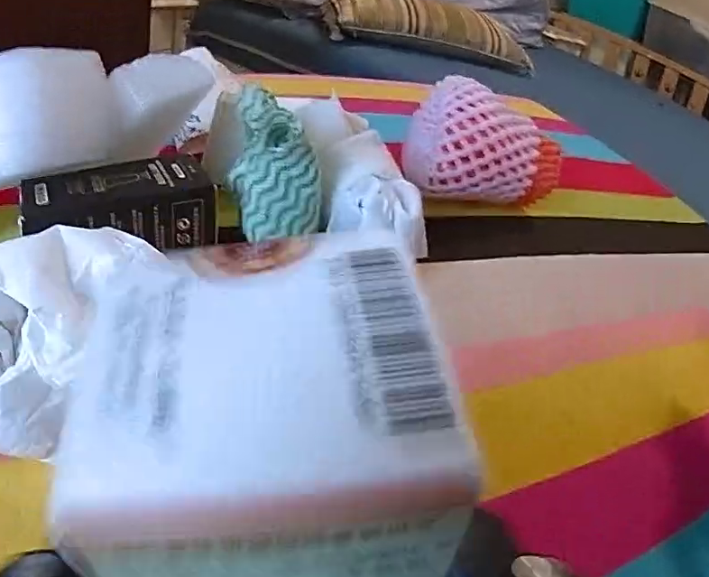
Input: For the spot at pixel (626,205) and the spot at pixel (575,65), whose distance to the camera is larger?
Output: spot at pixel (575,65)
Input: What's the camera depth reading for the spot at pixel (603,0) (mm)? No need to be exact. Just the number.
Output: 2872
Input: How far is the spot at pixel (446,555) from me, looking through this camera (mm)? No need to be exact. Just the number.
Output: 69
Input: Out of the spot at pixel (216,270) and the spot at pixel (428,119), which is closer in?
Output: spot at pixel (216,270)
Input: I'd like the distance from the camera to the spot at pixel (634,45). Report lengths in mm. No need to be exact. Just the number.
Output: 2808
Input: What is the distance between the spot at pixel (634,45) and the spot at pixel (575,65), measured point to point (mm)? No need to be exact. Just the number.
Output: 1329
